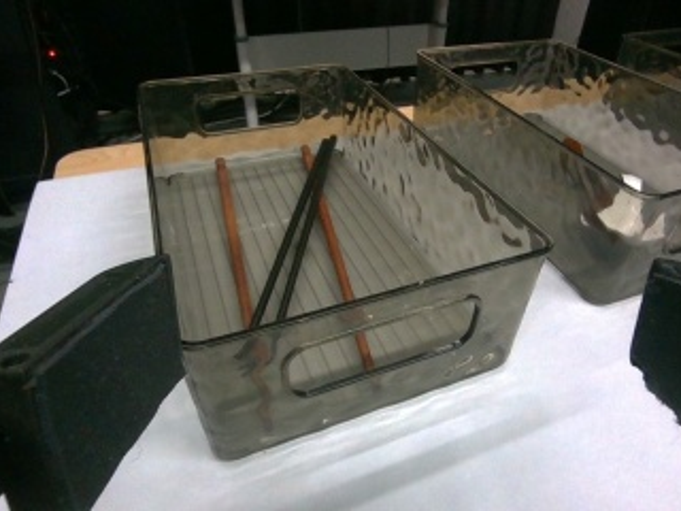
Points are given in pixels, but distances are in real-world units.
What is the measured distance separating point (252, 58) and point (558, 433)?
162.1 centimetres

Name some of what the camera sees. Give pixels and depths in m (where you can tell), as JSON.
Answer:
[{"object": "chopsticks", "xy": [296, 243], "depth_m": 0.310}, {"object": "bin", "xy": [337, 352]}]

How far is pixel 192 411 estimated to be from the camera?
0.703ft

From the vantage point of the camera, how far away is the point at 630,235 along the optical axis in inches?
9.24

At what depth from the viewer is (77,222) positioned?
33.4 cm

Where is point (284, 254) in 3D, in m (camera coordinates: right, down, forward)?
(-0.034, -0.001, 0.284)

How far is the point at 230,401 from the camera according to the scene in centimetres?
17.1

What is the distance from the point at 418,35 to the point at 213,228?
1629mm

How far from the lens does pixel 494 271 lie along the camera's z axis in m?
0.18

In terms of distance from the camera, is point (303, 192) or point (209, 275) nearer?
point (209, 275)

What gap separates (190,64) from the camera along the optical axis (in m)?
1.48

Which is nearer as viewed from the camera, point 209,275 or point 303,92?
point 209,275

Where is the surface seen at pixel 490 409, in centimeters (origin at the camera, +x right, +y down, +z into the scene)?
(7.1, 7.3, 21.3)

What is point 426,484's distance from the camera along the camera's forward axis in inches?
7.34

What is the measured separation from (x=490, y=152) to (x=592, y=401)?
184 millimetres

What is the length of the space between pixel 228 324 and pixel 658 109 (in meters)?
0.36

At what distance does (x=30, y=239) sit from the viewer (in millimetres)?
318

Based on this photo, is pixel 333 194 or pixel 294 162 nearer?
pixel 333 194
